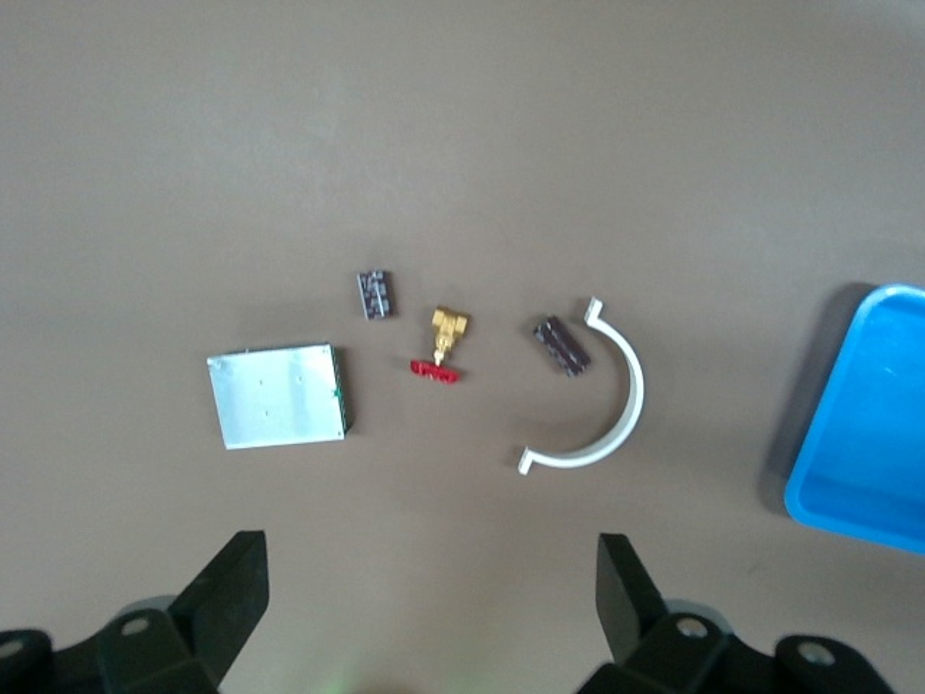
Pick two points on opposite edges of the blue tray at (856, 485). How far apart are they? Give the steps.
Real span ≈ 23.8 cm
Edge pixels: (854, 315), (854, 537)
Span in the image = 537 - 315 = 222 px
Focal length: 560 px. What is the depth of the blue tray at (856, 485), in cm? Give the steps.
Depth = focal length · real span / span in the image = 560 · 23.8 / 222 = 60.0 cm
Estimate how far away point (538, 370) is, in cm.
60.0
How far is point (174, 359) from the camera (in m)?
0.61
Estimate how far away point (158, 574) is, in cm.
66.3
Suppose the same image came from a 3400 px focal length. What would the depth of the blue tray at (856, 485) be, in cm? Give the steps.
Depth = focal length · real span / span in the image = 3400 · 23.8 / 222 = 364.5 cm
